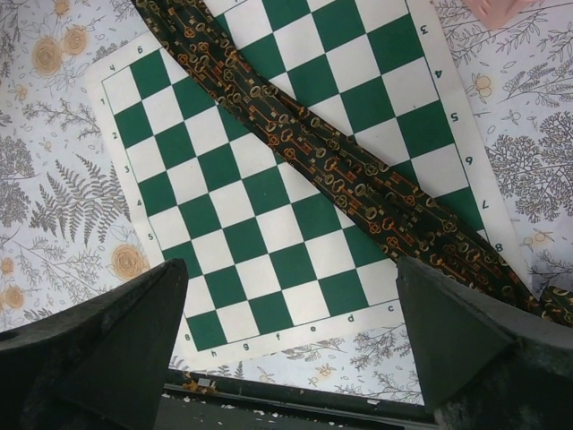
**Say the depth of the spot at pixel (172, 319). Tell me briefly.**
I'd say 0.132 m.

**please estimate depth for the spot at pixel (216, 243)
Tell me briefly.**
Looks like 0.382 m.

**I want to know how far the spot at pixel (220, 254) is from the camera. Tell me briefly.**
It's about 0.382 m away.

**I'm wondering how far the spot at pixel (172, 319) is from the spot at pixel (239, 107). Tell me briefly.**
Approximately 0.253 m.

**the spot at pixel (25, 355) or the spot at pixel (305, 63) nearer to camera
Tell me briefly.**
That's the spot at pixel (25, 355).

